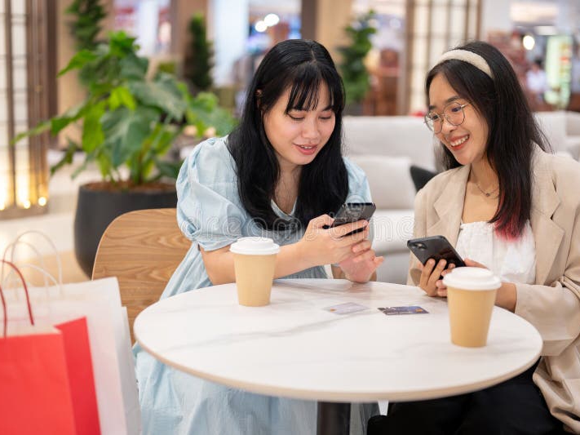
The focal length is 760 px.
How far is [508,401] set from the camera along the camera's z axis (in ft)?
5.46

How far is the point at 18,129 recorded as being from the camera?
22.6 ft

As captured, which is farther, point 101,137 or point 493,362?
point 101,137

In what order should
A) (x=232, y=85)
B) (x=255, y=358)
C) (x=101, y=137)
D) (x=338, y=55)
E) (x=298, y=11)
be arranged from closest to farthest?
(x=255, y=358) < (x=101, y=137) < (x=338, y=55) < (x=232, y=85) < (x=298, y=11)

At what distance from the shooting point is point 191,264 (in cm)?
207

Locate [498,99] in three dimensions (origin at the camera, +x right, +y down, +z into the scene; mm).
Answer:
(508, -287, 1851)

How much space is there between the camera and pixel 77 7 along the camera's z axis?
11986 millimetres

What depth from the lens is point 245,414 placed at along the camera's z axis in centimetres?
181

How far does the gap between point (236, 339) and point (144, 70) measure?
3.62 meters

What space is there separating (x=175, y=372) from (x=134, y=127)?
274cm

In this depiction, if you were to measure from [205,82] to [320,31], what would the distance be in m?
4.45

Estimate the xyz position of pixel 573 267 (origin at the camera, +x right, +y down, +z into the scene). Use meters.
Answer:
(0.66, 0.12, 1.75)

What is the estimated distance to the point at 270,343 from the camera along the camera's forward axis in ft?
4.49

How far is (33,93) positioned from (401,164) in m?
3.67

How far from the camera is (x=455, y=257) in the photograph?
1.63 metres

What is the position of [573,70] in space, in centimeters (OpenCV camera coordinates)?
(506, -262, 1351)

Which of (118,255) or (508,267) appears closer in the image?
(508,267)

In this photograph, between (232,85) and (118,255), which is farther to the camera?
(232,85)

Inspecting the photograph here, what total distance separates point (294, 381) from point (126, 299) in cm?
117

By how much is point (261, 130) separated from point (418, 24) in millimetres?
6333

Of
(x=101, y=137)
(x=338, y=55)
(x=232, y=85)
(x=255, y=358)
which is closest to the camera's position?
(x=255, y=358)

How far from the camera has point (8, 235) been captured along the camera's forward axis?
6196mm

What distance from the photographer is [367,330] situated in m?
1.46
